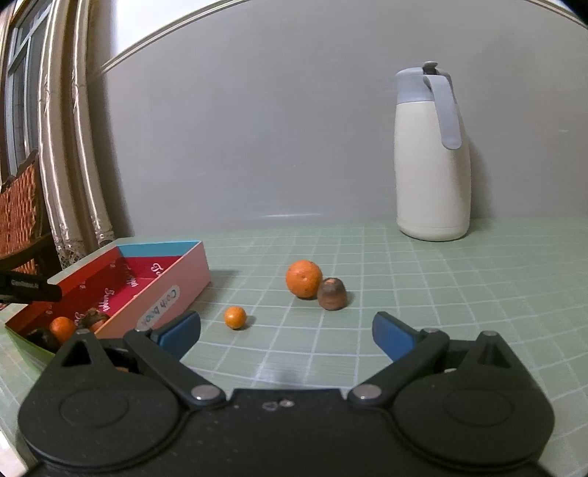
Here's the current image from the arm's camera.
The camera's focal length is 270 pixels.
1. Determine whether the dark brown fruit at pixel [331, 295] is narrower than 1 centimetre. Return a boolean.
False
2. Distance from the white thermos jug at pixel [431, 151] to the dark brown fruit at pixel [331, 295], in cm? Number only.
25.2
3. Camera-to-dark brown fruit at pixel [331, 295] range, in cm? Number only.
26.2
4. How far off is the white thermos jug from whoever took this picture, in cm? Number only.
33.0
